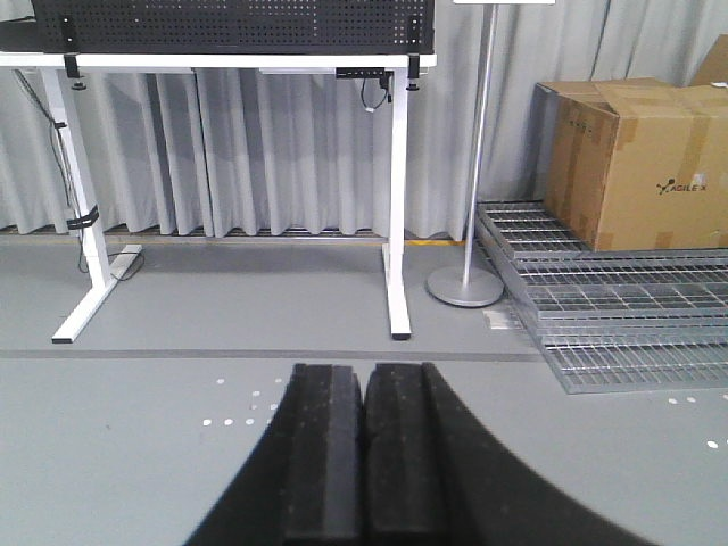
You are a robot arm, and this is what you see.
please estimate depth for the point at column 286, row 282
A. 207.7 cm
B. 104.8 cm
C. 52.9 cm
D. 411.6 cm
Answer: A. 207.7 cm
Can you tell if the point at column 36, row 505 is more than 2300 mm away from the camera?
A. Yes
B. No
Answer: B. No
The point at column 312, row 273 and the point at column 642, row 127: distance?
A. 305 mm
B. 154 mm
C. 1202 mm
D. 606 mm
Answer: C. 1202 mm
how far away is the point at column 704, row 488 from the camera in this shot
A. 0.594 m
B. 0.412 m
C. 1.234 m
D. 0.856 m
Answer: C. 1.234 m
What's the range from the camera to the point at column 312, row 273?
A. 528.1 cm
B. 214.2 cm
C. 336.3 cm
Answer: B. 214.2 cm
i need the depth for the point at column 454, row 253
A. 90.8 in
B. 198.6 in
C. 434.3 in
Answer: A. 90.8 in
